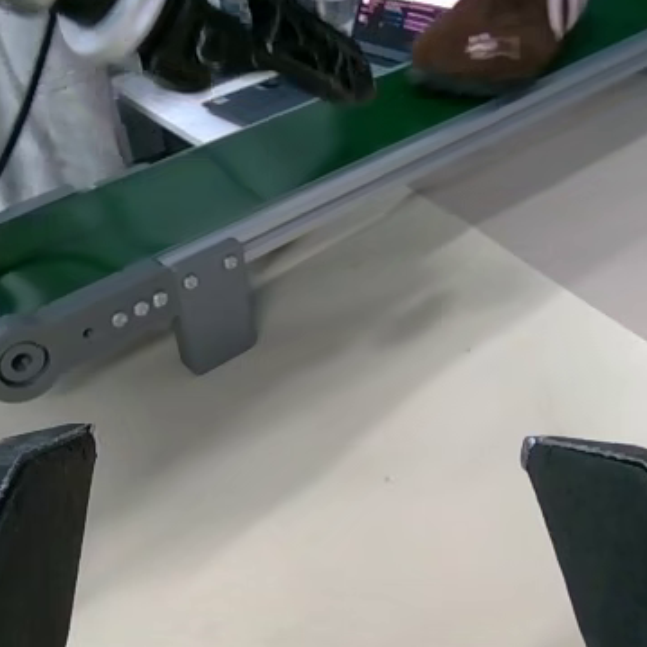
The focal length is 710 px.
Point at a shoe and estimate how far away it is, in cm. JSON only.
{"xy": [494, 42], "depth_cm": 37.5}
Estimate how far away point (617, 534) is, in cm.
8.1
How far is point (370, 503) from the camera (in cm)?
29.4
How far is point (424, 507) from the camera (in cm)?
28.8
